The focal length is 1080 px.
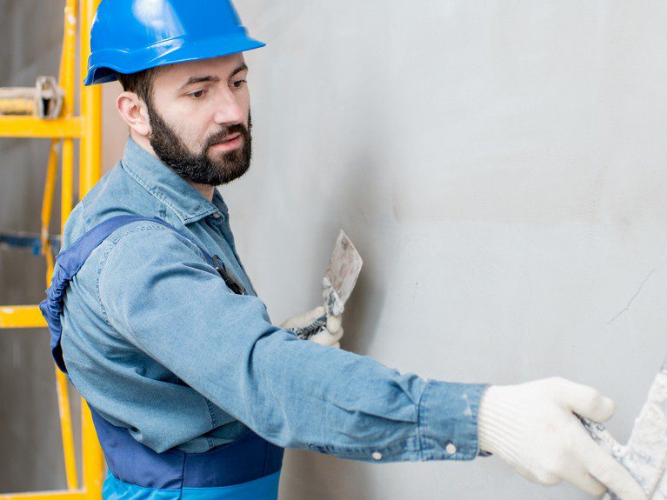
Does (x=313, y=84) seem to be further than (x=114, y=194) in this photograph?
Yes

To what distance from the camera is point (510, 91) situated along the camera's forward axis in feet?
4.50

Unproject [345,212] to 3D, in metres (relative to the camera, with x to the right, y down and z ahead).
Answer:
(0.02, -0.06, 1.84)

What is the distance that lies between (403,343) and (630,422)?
54 centimetres

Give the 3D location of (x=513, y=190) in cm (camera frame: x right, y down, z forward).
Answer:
(23, -7, 137)

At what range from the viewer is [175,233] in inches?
58.2

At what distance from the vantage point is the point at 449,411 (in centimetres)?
113

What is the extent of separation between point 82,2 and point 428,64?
3.95 ft

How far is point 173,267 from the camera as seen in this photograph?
1.35m

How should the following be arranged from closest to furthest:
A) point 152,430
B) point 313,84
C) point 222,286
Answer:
1. point 222,286
2. point 152,430
3. point 313,84

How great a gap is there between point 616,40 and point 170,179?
749mm

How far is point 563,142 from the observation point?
1.28 m

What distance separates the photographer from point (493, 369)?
4.69 feet

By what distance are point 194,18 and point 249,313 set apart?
56cm

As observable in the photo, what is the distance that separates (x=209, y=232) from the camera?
174cm

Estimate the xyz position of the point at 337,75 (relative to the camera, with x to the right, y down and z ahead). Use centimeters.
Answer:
(1, -30, 186)

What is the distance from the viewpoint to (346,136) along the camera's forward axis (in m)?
1.83

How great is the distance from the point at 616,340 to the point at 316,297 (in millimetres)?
843

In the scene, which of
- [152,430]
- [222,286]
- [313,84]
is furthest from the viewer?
[313,84]

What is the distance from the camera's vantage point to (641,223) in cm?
116

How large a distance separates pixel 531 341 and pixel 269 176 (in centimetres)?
96

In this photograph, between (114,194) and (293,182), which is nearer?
(114,194)
